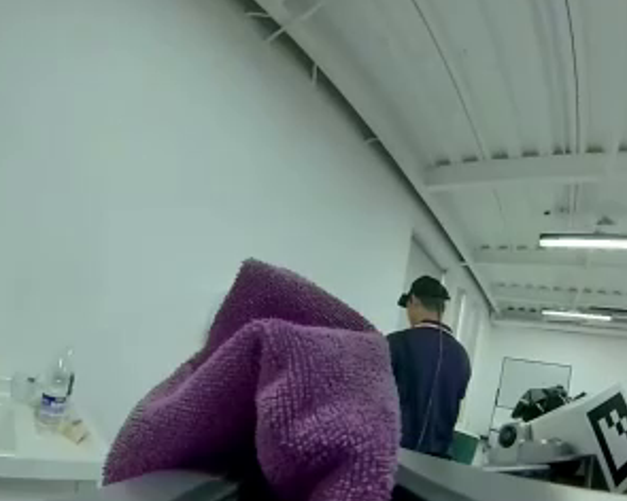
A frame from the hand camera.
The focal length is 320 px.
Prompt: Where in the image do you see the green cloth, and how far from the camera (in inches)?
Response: I can't answer that: there isn't a green cloth in the photo.

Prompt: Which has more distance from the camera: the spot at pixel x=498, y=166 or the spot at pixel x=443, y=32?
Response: The spot at pixel x=498, y=166.

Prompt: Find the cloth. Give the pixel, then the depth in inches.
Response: x=296, y=442, 2.5 inches

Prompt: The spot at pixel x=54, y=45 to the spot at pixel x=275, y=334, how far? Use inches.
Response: About 55.3 inches.

